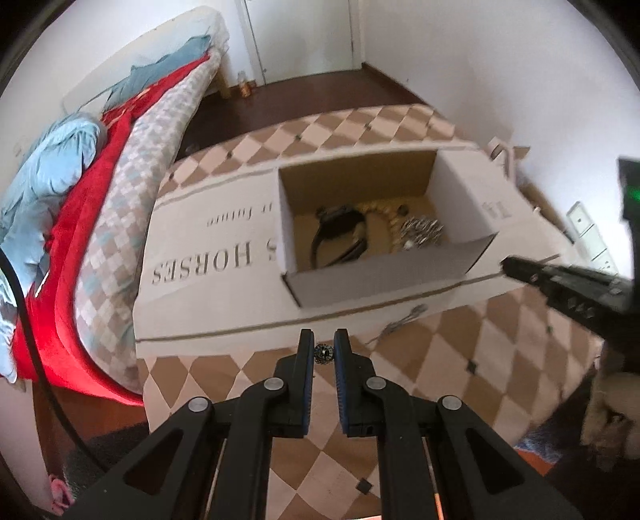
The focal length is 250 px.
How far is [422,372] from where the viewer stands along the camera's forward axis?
0.192 meters

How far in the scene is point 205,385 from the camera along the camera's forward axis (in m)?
0.201

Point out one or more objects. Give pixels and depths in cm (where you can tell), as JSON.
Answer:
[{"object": "small dark beaded ring", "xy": [323, 353]}, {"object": "checkered blanket", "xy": [460, 360], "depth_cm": 19.2}]

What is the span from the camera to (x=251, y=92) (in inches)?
61.94

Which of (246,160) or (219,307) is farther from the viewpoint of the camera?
(246,160)

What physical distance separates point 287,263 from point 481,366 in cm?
20.2

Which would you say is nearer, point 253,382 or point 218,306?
point 253,382

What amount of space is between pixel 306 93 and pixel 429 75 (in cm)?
87.8

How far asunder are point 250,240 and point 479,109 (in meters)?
1.134

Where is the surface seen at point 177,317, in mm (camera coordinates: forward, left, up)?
(237, 162, -51)

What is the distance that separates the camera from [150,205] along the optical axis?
393 millimetres

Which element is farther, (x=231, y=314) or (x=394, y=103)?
(x=394, y=103)

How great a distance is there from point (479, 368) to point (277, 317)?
202 mm

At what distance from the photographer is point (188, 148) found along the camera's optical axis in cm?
115.9

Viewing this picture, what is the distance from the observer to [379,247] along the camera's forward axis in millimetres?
251

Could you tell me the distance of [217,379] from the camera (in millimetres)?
204

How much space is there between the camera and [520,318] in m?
0.199

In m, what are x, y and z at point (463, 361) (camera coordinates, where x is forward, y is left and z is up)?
(0.191, -0.132, -0.084)
